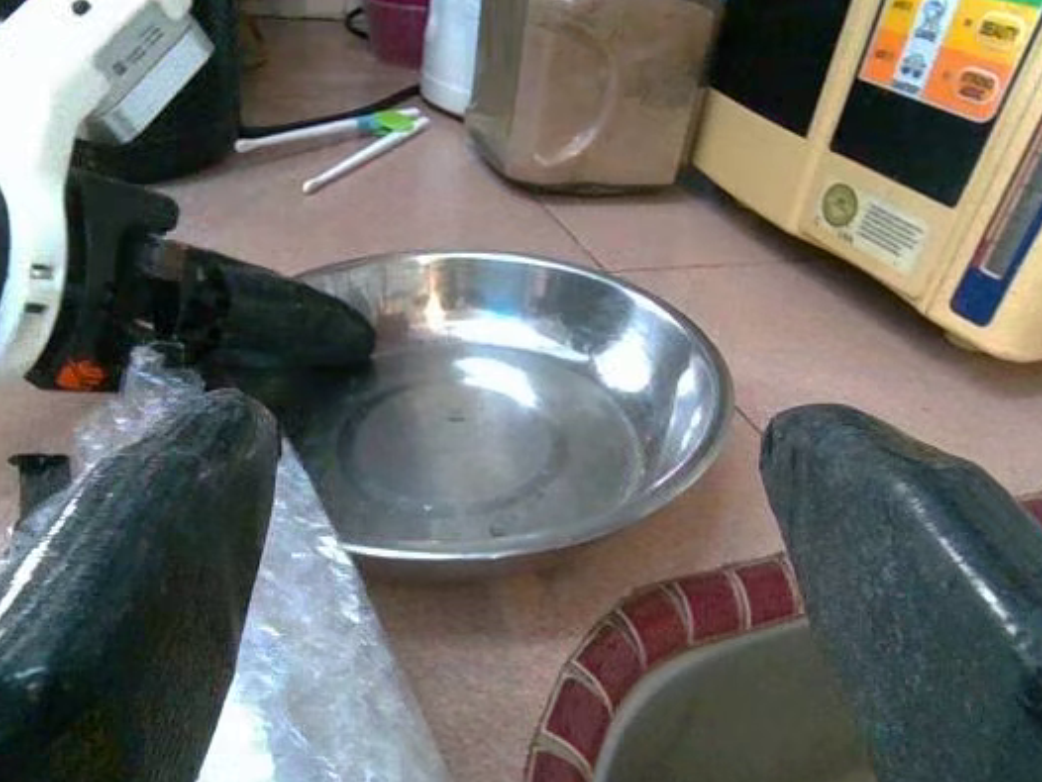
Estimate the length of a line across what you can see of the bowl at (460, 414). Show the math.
Physical size ≈ 14.2 cm
Endpoints: (292, 414), (729, 414)
Apparent size = 729 − 292 = 437 px
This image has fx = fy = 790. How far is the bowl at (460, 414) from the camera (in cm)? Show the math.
Distance = focal length × physical size ÷ apparent size = 790 × 14.2 ÷ 437 = 25.7 cm
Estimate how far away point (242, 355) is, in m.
0.246
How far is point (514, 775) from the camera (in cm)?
17.3
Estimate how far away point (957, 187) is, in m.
0.310
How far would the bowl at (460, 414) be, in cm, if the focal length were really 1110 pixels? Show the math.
Distance = focal length × physical size ÷ apparent size = 1110 × 14.2 ÷ 437 = 36.1 cm
